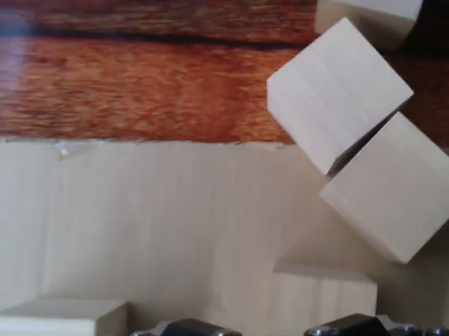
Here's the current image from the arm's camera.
**Question:** Up or down in the image: which way must the block near (337, 89) move to reach the plain pale wooden cube near (380, 3)?
(A) down (B) up
**Answer:** (B)

**Question:** In the robot's view, is the block near (337, 89) narrower than 10 cm?
(A) No (B) Yes
**Answer:** (B)

**Question:** Is it left or right that the plain pale wooden cube near (380, 3) needs to move in order to be horizontally centred in the image?
(A) left (B) right
**Answer:** (A)

